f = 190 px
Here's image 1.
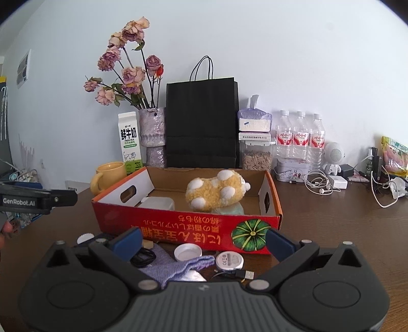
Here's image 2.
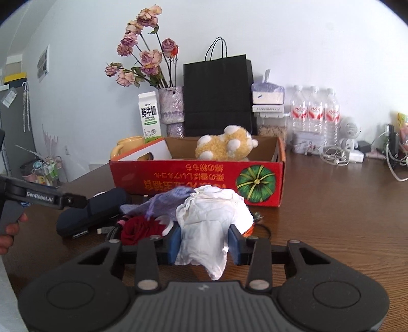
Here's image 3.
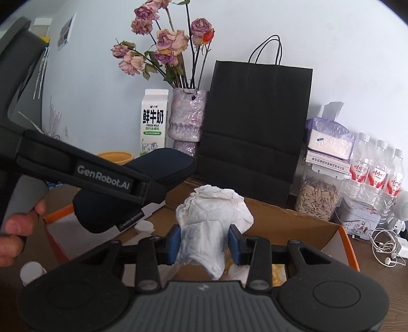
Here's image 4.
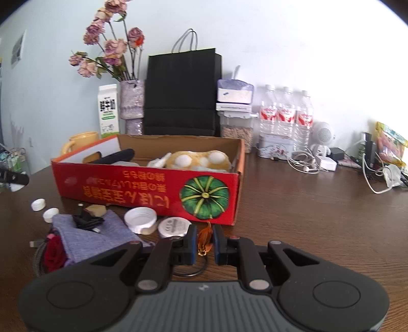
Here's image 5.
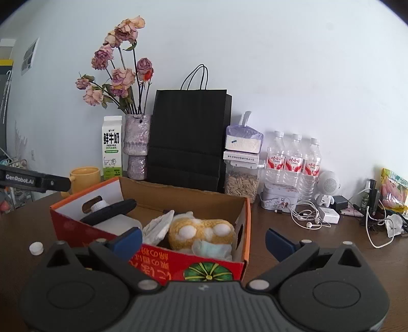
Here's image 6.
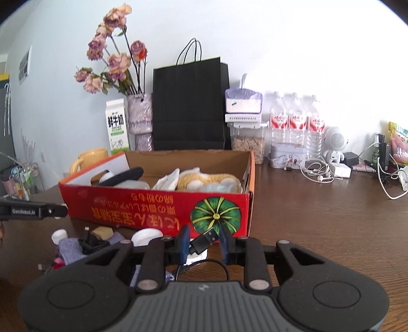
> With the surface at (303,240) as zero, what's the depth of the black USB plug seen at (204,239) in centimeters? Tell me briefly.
Close to -10.1 cm.
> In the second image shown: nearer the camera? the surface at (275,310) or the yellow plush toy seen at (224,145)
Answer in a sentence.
That would be the surface at (275,310).
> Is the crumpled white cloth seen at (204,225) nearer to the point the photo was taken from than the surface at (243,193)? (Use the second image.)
Yes
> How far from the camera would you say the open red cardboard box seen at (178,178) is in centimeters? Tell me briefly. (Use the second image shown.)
About 31.0 cm from the camera.
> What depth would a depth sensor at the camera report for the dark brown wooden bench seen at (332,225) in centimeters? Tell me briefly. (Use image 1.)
Depth: 33.2 cm.
